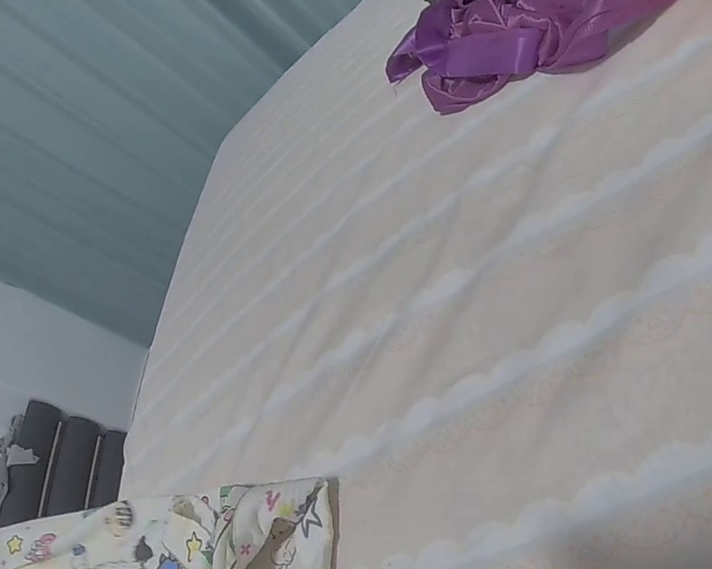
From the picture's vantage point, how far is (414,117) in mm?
446

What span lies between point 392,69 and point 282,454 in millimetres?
421

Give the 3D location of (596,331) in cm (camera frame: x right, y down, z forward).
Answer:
(10.2, 1.9, 17.9)

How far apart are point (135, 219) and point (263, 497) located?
6.213 feet

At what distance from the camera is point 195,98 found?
159.0 centimetres

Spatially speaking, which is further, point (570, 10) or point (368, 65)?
point (368, 65)

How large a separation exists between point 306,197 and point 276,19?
114.3 cm

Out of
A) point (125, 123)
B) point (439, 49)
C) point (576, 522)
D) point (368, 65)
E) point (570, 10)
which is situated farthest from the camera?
point (125, 123)

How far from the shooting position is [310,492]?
0.261 metres

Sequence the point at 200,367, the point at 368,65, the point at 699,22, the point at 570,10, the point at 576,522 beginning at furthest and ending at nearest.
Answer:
the point at 368,65, the point at 200,367, the point at 570,10, the point at 699,22, the point at 576,522

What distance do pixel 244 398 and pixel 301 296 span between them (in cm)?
10.3

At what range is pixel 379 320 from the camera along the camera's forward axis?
309 millimetres

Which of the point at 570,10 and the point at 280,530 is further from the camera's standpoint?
the point at 570,10

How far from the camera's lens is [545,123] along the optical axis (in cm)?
28.8

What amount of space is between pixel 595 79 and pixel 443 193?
0.435 ft

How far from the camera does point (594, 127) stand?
25.0 centimetres

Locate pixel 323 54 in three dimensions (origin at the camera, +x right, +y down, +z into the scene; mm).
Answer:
(-93, -502, 1014)

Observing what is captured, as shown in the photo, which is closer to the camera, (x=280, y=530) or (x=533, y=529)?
(x=533, y=529)

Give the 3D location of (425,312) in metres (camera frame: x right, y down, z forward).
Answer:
(0.041, 0.017, 0.276)

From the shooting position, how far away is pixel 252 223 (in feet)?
2.167

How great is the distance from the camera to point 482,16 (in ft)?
1.194

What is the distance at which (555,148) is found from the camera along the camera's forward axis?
0.874 feet

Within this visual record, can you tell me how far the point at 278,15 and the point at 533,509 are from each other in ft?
5.188
